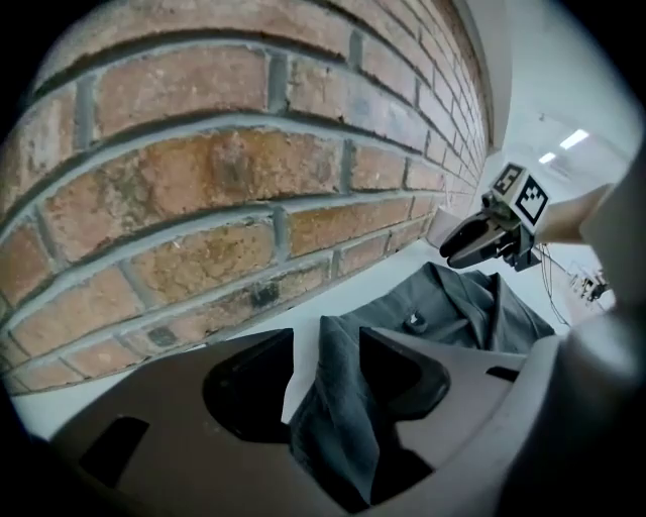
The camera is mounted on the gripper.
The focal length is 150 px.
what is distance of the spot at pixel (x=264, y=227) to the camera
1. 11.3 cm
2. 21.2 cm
1
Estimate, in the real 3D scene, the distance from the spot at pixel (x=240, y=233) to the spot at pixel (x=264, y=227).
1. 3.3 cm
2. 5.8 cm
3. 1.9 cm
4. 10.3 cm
3
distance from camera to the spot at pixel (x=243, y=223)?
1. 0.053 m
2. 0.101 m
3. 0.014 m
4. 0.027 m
2
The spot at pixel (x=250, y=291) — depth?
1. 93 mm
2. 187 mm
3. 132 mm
3
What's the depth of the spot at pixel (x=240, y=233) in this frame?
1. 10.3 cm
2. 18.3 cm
1
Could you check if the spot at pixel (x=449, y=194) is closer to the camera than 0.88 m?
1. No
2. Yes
2
